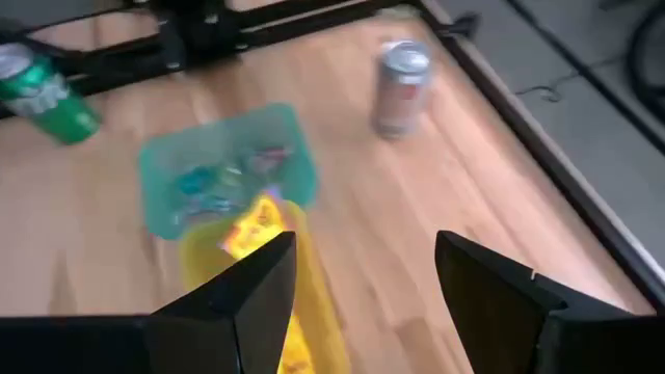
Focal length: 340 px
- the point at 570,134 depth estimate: 1.557 m
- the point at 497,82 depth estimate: 0.513 m
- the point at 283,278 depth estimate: 0.087 m
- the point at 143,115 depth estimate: 0.491 m
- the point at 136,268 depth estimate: 0.388 m
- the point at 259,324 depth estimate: 0.070 m
